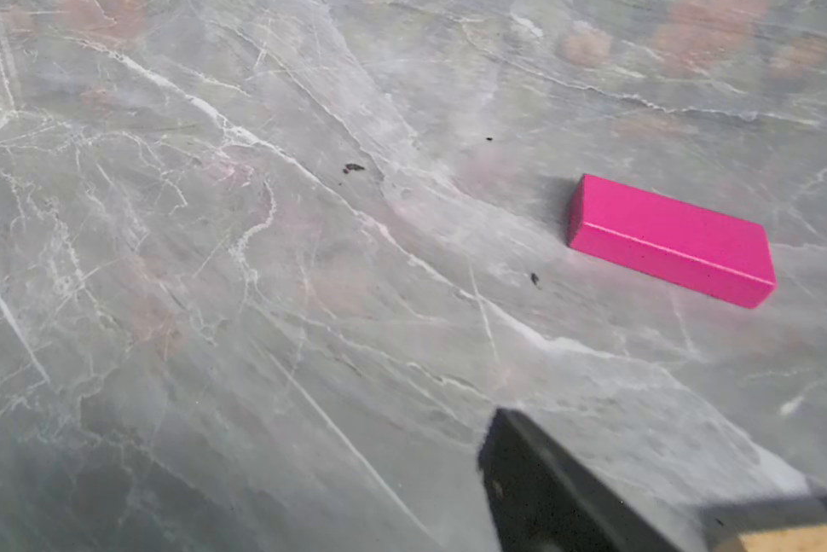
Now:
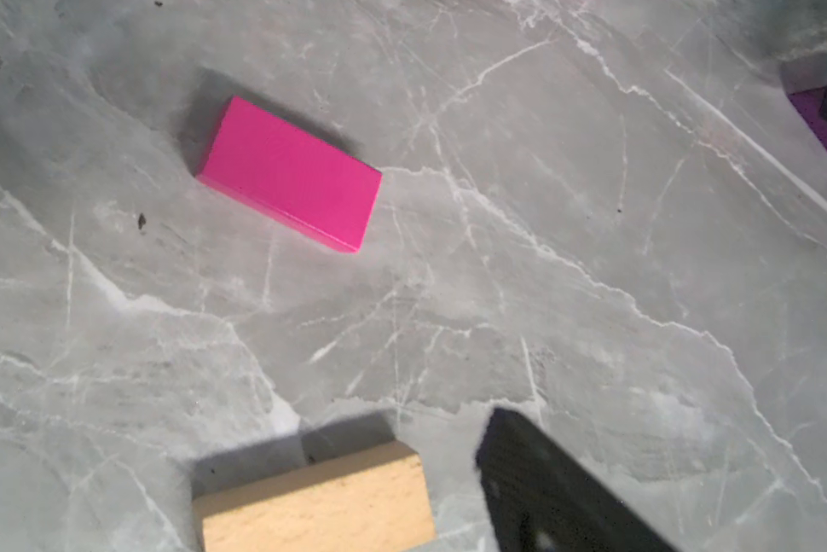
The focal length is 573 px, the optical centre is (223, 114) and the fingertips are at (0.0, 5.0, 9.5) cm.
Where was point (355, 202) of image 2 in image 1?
[750, 249]
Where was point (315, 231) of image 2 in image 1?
[720, 274]
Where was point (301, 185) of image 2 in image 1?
[687, 234]
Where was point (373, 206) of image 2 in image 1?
[772, 259]
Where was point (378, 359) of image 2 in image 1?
out of view
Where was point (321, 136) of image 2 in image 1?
[686, 204]
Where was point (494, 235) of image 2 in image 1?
out of view
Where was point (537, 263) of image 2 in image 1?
out of view
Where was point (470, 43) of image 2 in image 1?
[789, 152]
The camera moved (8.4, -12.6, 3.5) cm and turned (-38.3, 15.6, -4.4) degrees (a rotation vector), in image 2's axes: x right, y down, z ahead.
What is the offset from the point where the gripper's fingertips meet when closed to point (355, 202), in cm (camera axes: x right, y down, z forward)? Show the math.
Match in image 1: (750, 249)
Lens distortion: small
Without the rotation = (750, 249) rotated by (38.3, -15.6, 4.4) degrees = (535, -113)
Shift in y = -113 - 202 = -315 px
Pixels from centre = -113 - 114 = -227 px
Depth = (focal length * move down - pixels from centre * move ahead) / shift = (573 * (-12.6) - (-227) * 3.5) / (-315) = (-7219.8 - (-794.5)) / (-315) = -6425.3 / (-315) = 20.4 cm
Right of the camera ~ 4.7 cm
Down from the camera ~ 2.9 cm
From the fingertips = (right, down, depth) - fingertips = (4.7, 2.9, 20.4) - (0.0, 5.0, 9.5) = (4.7, -2.1, 10.9) cm
Between the fingers? no
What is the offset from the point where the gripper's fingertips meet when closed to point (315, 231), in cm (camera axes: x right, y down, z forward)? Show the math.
Match in image 1: (720, 274)
Lens distortion: small
Without the rotation = (720, 274) rotated by (38.3, -15.6, 4.4) degrees = (503, -93)
Shift in y = -93 - 231 = -324 px
Pixels from centre = -93 - 114 = -207 px
Depth = (focal length * move down - pixels from centre * move ahead) / shift = (573 * (-12.6) - (-207) * 3.5) / (-324) = (-7219.8 - (-724.5)) / (-324) = -6495.3 / (-324) = 20.0 cm
Right of the camera ~ 3.2 cm
Down from the camera ~ 3.8 cm
From the fingertips = (right, down, depth) - fingertips = (3.2, 3.8, 20.0) - (0.0, 5.0, 9.5) = (3.2, -1.2, 10.5) cm
Between the fingers? no
